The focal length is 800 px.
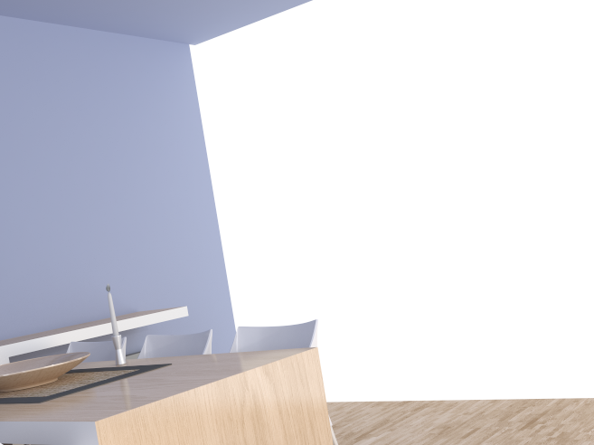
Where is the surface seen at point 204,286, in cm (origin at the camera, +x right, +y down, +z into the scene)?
(-66, 46, 580)

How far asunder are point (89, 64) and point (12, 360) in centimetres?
196

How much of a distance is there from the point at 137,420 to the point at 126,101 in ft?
11.8

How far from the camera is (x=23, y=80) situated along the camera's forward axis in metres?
4.90

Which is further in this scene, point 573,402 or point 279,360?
point 573,402

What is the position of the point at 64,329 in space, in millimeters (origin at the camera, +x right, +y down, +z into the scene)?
(-1307, 607, 4571)

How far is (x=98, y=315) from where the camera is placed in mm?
5045

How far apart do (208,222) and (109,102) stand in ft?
3.66

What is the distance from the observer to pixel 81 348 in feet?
13.7

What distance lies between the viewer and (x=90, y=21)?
519 centimetres

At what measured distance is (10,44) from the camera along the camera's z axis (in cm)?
487

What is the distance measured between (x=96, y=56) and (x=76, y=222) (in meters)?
1.12

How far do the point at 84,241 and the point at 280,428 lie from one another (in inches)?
107

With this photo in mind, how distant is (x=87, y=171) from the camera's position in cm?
515

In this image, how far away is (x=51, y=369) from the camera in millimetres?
3018

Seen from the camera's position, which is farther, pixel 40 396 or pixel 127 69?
pixel 127 69

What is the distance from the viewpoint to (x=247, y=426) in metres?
2.58

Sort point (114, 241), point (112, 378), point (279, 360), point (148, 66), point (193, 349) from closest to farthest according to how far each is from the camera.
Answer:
point (279, 360) → point (112, 378) → point (193, 349) → point (114, 241) → point (148, 66)

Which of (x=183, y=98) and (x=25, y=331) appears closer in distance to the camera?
(x=25, y=331)

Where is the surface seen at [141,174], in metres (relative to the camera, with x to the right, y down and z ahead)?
(-1.04, -0.32, 5.50)

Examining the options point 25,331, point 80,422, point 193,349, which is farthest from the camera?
point 25,331

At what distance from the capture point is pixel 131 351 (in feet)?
17.1

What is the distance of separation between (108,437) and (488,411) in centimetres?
285
